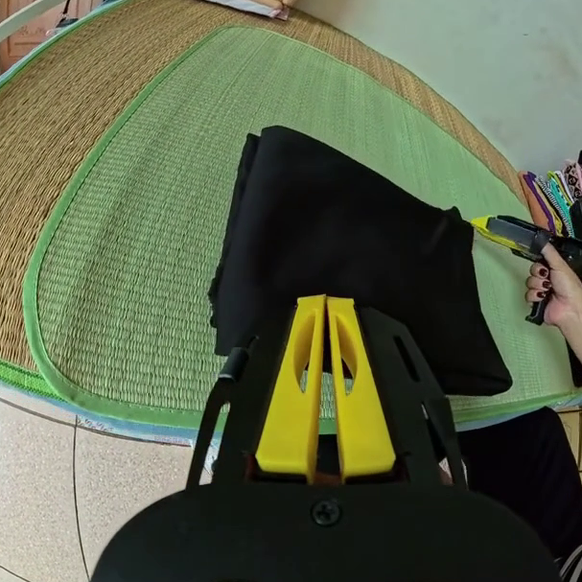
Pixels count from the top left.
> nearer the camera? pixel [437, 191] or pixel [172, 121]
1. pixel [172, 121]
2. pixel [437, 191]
1. pixel [172, 121]
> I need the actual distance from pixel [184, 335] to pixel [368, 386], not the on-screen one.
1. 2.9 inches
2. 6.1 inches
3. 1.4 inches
2. 6.1 inches
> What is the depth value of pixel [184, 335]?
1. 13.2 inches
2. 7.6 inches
2. 7.6 inches
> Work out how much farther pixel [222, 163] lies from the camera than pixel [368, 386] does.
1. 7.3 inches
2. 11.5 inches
1. 7.3 inches
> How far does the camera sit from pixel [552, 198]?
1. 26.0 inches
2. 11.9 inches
1. 26.0 inches
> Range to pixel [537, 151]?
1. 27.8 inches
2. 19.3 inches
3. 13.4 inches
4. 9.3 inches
1. 27.8 inches
